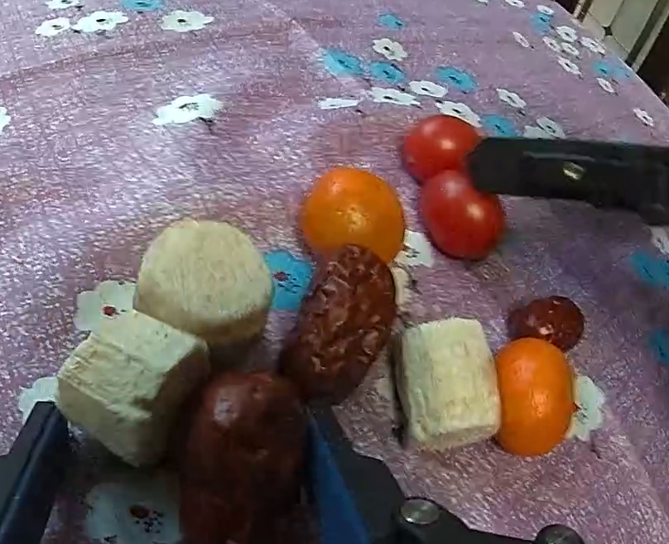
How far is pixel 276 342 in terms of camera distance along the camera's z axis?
0.141 m

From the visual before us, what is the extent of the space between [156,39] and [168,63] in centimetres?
2.2

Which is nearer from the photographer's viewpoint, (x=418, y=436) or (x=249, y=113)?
(x=418, y=436)

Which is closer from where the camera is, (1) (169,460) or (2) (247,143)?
(1) (169,460)

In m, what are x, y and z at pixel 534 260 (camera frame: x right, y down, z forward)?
(0.084, -0.005, 0.200)

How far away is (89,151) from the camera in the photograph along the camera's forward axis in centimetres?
15.9

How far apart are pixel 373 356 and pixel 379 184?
54mm

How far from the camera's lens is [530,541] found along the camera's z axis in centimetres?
8.1

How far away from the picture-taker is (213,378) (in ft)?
0.342

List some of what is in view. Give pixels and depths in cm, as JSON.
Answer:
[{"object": "large dark red date", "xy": [243, 468], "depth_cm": 9.6}, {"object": "purple flowered cloth", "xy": [123, 112], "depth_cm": 17.6}, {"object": "small date", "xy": [547, 319], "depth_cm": 16.3}, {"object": "beige cut chunk", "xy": [132, 393], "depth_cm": 9.5}]

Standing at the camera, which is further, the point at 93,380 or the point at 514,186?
the point at 514,186

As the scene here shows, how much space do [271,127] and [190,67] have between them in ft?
0.166

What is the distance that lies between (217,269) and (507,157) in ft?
0.338

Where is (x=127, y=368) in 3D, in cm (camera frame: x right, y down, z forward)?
(-4.1, 2.0, 9.7)

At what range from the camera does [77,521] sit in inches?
3.82

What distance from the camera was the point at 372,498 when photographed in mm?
87

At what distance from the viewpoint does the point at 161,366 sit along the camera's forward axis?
0.322 feet

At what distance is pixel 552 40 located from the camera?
379 mm
